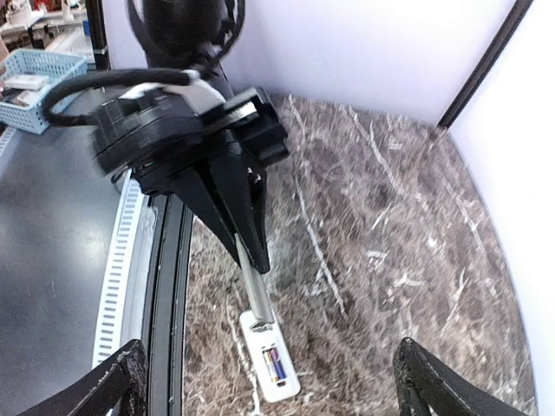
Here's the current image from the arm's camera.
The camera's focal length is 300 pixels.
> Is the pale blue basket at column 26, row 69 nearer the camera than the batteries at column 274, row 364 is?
no
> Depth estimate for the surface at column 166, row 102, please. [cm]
around 11.2 centimetres
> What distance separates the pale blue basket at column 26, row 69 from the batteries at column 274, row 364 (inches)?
around 36.6 inches
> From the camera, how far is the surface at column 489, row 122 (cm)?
around 65.3 centimetres
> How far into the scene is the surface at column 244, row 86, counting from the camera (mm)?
around 713 millimetres
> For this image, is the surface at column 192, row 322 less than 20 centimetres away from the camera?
no
